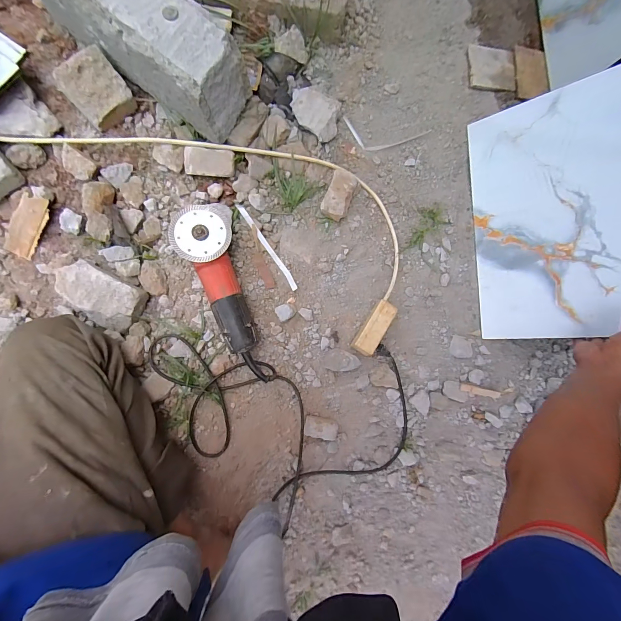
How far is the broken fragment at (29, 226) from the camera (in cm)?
61.7
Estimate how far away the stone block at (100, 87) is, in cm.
62.1
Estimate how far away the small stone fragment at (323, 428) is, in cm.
63.8
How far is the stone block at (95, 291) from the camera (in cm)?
59.7
